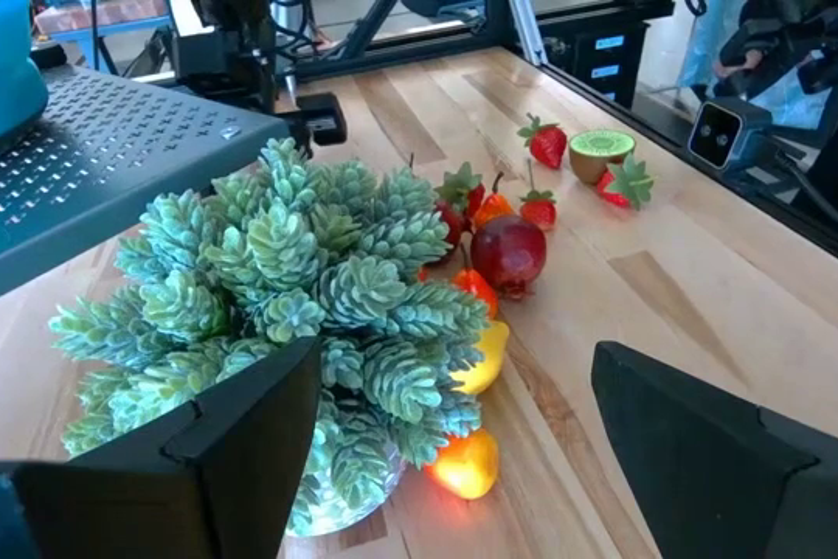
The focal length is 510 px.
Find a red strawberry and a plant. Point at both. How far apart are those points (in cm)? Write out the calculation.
Red strawberry: pixel (543, 137), depth ≈ 45.0 cm
Plant: pixel (272, 263), depth ≈ 14.4 cm
Gap across the image ≈ 20.1 cm
Depth gap = 45.0 − 14.4 = 30.6 cm
Distance = √(gap across the image² + depth gap²) = √(20.1² + 30.6²) = 36.6 cm
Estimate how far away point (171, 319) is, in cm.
14.8
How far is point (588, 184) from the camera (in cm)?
42.8
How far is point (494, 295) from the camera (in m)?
0.316
